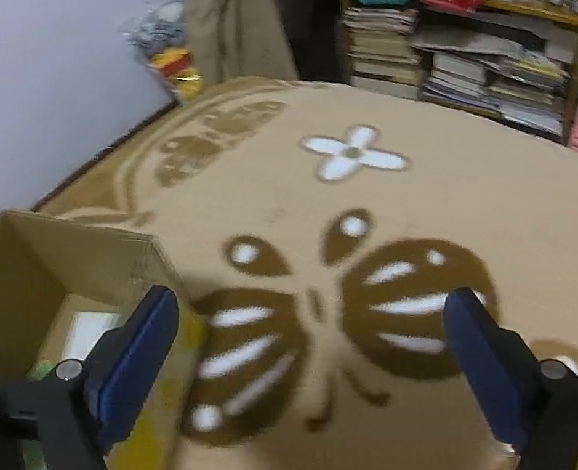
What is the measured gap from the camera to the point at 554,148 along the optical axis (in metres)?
0.33

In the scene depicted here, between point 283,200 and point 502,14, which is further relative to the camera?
point 502,14

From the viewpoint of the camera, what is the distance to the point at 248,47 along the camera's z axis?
3.340 ft

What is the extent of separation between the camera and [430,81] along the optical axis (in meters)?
0.95

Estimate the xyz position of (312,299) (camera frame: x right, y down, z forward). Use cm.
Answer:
(1.6, 4.6, 26.6)

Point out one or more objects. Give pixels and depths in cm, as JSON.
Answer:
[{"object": "tan carpet", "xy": [528, 223], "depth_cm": 27.2}, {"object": "crowded bookshelf", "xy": [473, 26], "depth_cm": 82.2}]

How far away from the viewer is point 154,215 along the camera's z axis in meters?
0.35

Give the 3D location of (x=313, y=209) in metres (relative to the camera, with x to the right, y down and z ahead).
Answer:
(0.020, -0.021, 0.321)

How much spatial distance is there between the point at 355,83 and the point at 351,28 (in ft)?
0.59

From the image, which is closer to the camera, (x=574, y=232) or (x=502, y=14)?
(x=574, y=232)

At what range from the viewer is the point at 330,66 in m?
1.10

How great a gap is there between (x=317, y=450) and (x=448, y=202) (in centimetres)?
21.9

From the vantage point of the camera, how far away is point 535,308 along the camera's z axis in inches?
8.83

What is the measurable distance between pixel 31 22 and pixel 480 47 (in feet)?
4.07

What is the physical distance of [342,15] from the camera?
92.8 centimetres

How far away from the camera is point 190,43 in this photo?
98.9 centimetres

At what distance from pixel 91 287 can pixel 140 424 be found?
0.13 m

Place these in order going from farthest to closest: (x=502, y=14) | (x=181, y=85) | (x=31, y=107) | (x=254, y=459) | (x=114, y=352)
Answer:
(x=181, y=85), (x=31, y=107), (x=502, y=14), (x=254, y=459), (x=114, y=352)
